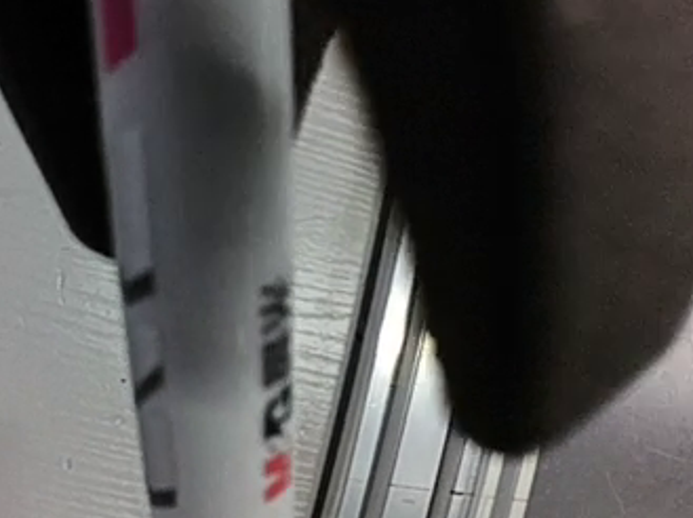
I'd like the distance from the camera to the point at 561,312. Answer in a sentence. The point at 561,312 sits 3.1 cm from the camera.
